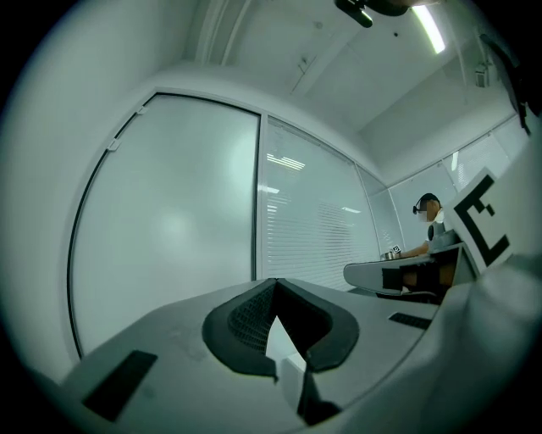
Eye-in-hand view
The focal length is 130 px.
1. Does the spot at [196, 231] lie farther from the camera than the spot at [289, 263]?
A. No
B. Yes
A
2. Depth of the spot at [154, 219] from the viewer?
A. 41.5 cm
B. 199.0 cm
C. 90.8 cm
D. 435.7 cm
A
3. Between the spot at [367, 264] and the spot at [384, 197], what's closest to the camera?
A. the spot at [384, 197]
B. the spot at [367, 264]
B
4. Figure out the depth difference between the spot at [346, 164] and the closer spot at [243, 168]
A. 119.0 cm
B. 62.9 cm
B
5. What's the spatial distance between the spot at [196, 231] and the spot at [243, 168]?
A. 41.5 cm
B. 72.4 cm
A
